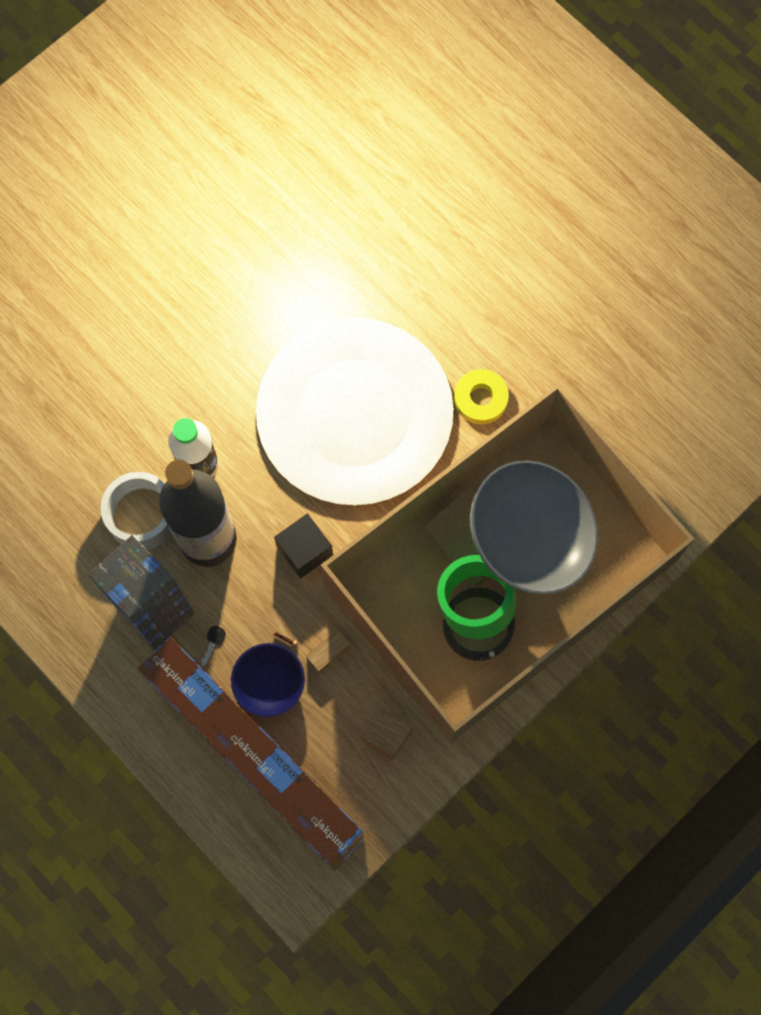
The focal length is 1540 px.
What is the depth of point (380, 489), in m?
2.028
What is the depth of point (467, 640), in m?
1.984
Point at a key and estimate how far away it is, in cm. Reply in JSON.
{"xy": [213, 640], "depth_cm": 198.4}
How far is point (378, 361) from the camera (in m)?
2.084
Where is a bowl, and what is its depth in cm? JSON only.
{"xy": [533, 527], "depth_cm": 193.3}
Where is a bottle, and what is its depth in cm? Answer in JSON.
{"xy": [197, 514], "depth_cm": 181.5}
